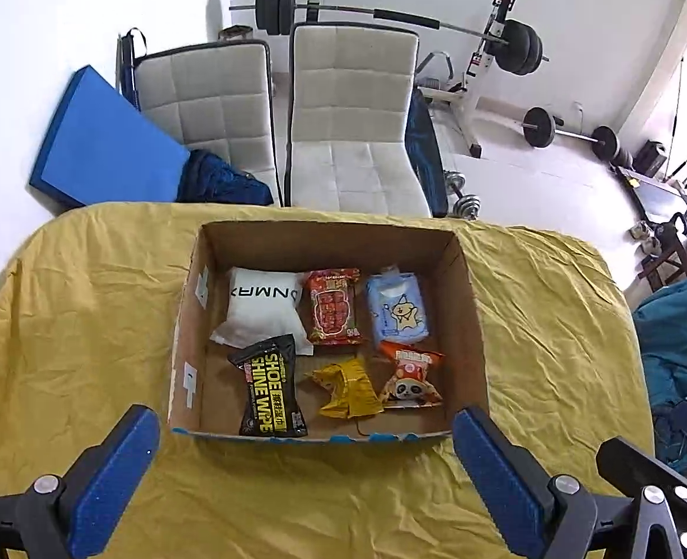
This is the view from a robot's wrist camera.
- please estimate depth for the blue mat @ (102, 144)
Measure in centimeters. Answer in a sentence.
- In this image, the depth of the blue mat @ (102, 144) is roughly 57.3 cm.
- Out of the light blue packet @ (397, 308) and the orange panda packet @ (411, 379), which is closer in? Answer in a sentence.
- Between the light blue packet @ (397, 308) and the orange panda packet @ (411, 379), the one more in the foreground is the orange panda packet.
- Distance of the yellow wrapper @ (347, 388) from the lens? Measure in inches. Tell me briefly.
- The yellow wrapper @ (347, 388) sits 15.2 in from the camera.
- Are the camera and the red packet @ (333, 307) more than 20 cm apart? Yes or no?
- yes
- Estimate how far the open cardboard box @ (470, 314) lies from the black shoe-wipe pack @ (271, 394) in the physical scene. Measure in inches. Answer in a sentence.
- Going straight from the black shoe-wipe pack @ (271, 394) to the open cardboard box @ (470, 314) covers 9.7 in.
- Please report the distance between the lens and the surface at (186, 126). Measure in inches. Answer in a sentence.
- The z-distance from the camera to the surface at (186, 126) is 33.7 in.
